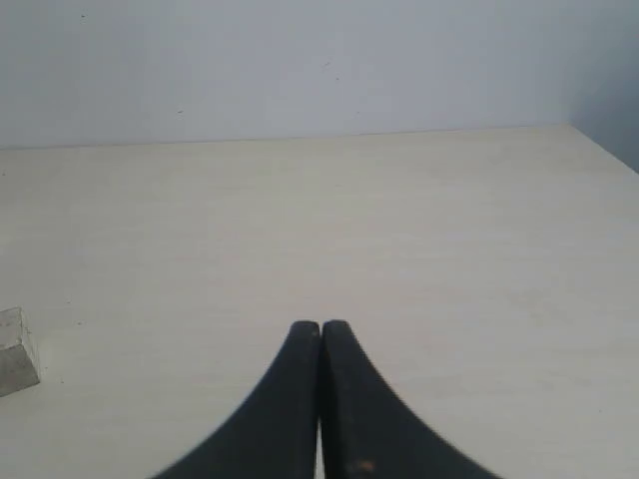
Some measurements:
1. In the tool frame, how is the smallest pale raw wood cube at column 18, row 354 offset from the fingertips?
Left by 19.0 centimeters, down by 12.1 centimeters, forward by 17.0 centimeters
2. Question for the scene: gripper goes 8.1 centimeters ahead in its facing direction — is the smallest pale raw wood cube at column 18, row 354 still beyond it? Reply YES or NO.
YES
